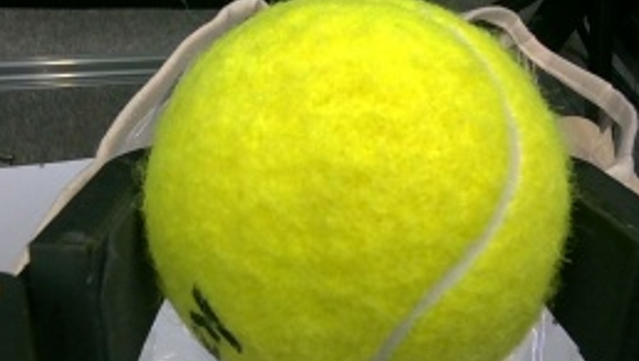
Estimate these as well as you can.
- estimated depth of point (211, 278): 7 centimetres.
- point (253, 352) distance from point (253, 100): 3 centimetres.
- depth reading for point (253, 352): 7 centimetres.
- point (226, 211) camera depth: 7 centimetres.
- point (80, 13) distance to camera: 129 centimetres.
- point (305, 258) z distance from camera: 6 centimetres.
